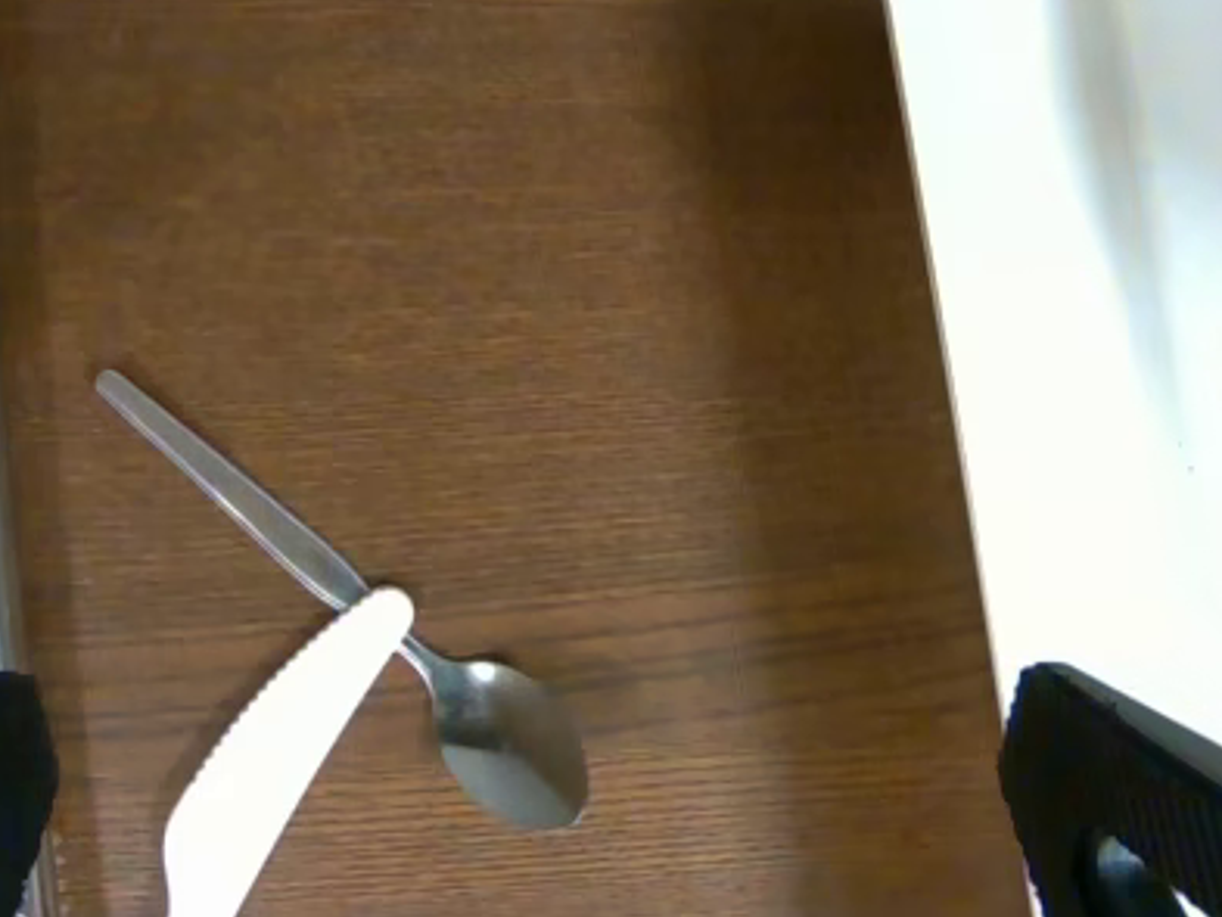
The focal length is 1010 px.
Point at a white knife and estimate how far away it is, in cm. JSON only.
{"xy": [253, 781], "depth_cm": 21.8}
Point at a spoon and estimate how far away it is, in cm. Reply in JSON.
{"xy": [514, 753], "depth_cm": 21.0}
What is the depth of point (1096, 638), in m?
0.233
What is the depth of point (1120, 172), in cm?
24.1
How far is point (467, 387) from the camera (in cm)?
23.1
